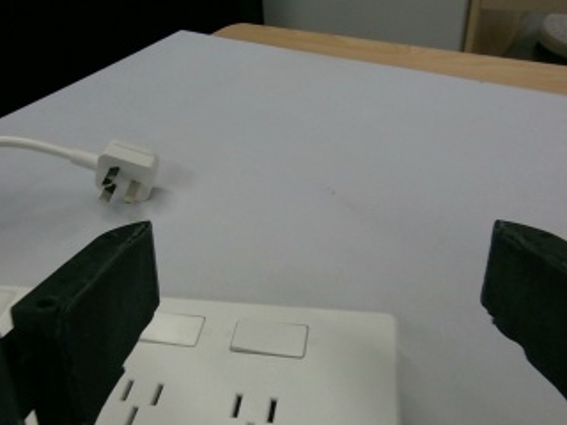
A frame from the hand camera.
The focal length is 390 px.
(1) depth from camera for pixel (434, 347)
Solution: 6.3 inches
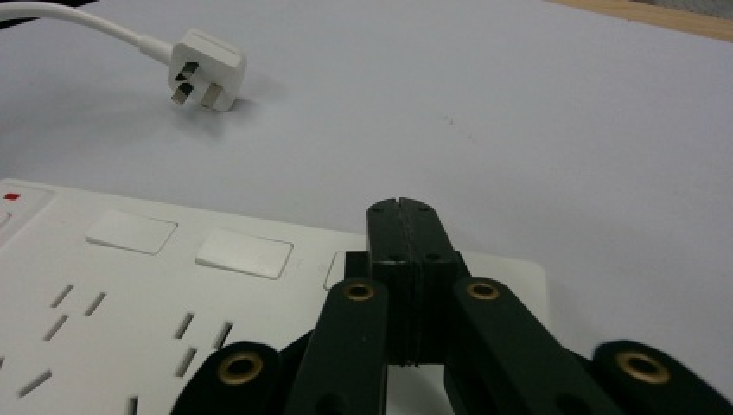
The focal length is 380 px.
(2) depth from camera for pixel (453, 130)
Solution: 7.6 inches
